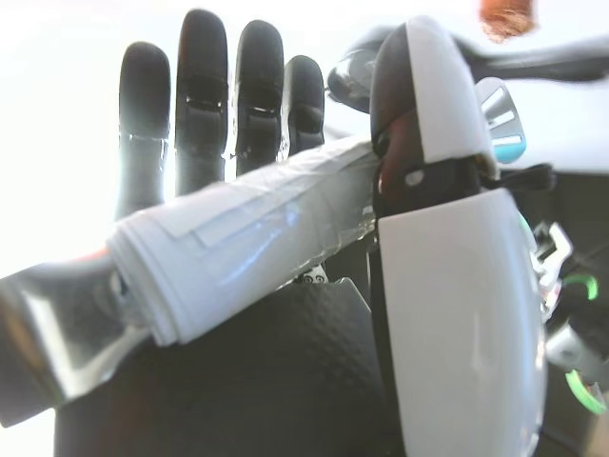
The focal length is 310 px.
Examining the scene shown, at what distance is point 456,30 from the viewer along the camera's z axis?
24.8 centimetres

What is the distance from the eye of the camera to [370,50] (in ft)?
0.991

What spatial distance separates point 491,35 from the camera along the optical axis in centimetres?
24.3

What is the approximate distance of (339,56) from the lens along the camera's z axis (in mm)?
330

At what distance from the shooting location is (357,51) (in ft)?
1.016
